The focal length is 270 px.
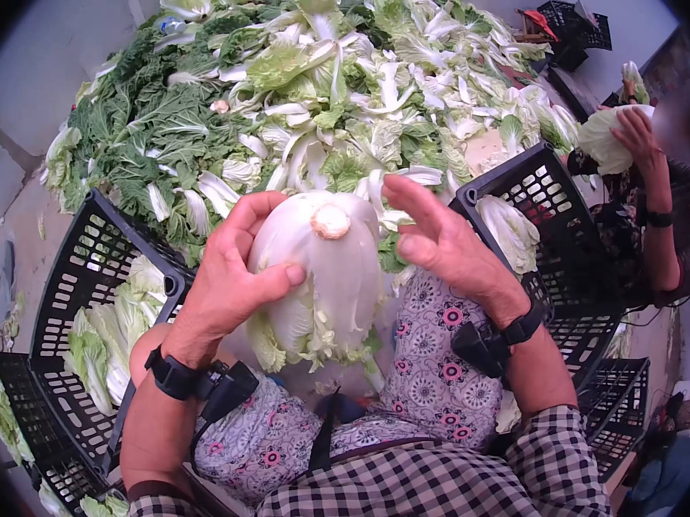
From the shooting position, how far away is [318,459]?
24.4cm

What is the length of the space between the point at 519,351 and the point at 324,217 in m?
0.234

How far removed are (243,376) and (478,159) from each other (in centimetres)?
83.6

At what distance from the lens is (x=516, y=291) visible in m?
0.209

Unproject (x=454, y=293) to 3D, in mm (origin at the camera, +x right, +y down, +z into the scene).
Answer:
(119, 38, 270)

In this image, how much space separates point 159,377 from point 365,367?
1.563 feet

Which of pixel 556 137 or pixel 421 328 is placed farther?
pixel 556 137

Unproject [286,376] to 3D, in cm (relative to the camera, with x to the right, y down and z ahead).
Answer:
(-14.0, 27.8, 57.3)

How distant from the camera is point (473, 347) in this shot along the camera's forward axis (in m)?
0.224

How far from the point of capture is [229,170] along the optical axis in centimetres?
52.4

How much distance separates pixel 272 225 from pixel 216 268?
2.04 inches

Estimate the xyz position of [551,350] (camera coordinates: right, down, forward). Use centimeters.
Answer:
(22.2, 9.8, 20.8)

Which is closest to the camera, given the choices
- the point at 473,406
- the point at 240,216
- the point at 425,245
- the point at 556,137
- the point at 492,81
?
the point at 240,216

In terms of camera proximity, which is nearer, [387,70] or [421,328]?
[421,328]

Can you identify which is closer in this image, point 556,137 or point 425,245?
point 425,245

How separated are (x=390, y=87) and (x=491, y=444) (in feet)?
2.656

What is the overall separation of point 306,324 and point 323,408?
1.440 feet

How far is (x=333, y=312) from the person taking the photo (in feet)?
0.733

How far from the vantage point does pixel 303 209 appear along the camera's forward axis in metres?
0.173

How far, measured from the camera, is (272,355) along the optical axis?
0.890ft

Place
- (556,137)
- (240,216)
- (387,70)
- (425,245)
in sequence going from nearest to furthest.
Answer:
(240,216)
(425,245)
(387,70)
(556,137)

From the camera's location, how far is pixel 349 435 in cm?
28.1

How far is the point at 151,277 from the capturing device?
1.583ft
